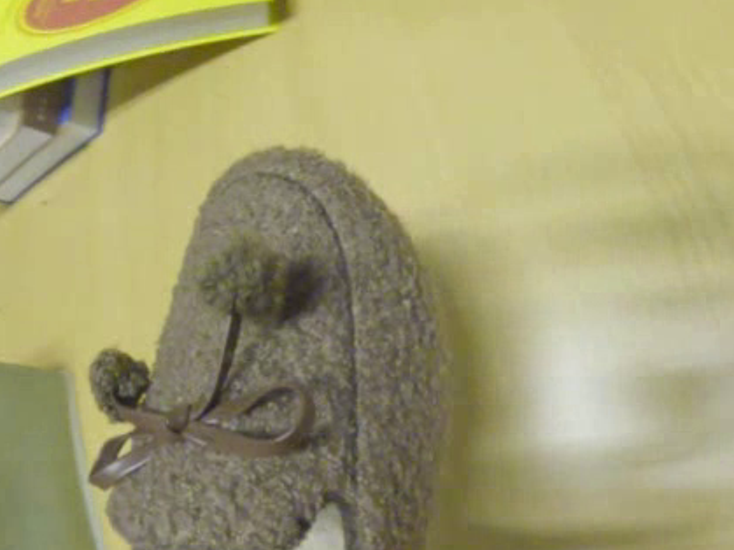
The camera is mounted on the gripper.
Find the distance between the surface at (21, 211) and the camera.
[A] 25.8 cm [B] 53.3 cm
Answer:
B
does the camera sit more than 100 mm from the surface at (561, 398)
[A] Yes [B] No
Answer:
A
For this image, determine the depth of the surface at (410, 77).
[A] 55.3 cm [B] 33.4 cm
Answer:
B
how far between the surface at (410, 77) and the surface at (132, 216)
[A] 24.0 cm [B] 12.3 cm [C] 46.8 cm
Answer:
A
